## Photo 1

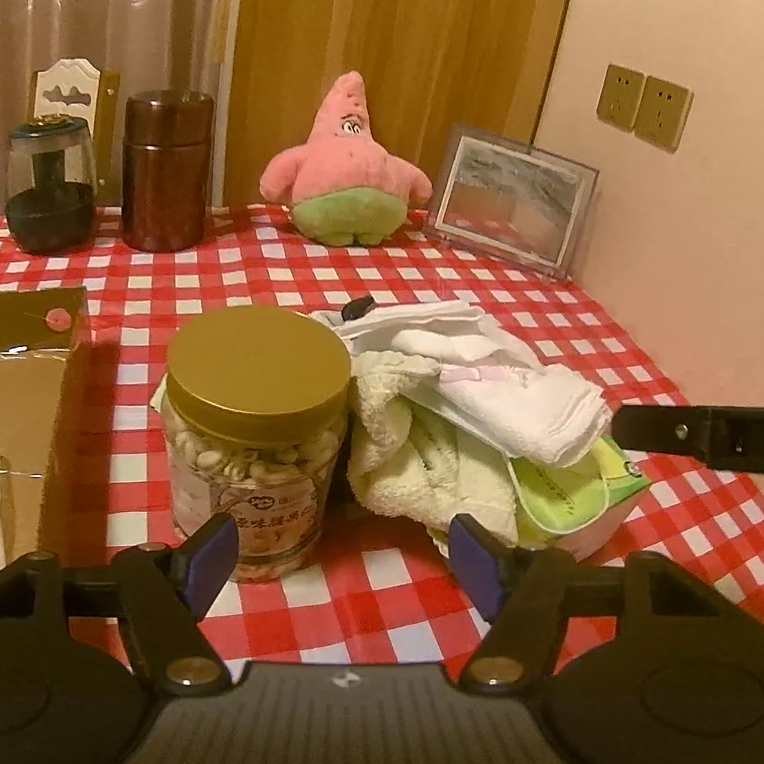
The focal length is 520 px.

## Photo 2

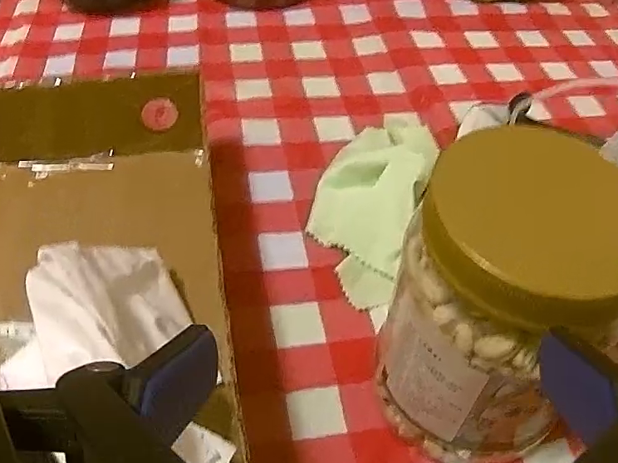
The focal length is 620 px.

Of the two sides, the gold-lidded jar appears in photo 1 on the left.
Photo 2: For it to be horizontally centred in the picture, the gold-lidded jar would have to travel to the left.
